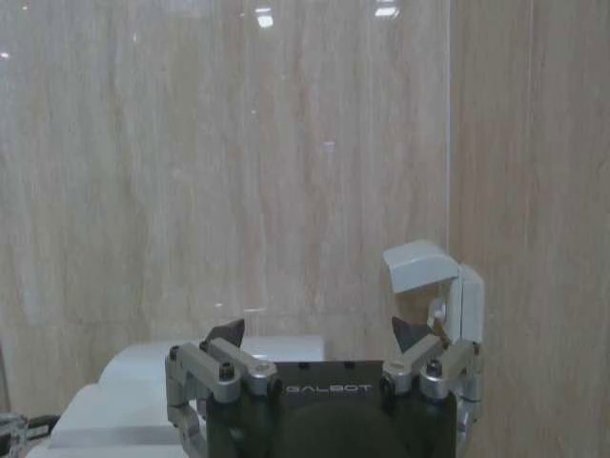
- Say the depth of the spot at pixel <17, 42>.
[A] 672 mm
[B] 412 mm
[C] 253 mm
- A
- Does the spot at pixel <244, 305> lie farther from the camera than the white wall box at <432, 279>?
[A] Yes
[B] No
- A
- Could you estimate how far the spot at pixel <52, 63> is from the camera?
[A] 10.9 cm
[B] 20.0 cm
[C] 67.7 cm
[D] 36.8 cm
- C
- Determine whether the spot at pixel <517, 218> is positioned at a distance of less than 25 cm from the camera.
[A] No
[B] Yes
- A
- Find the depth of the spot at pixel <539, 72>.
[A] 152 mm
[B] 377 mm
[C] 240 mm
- B
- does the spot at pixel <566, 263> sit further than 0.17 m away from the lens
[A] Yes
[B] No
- A
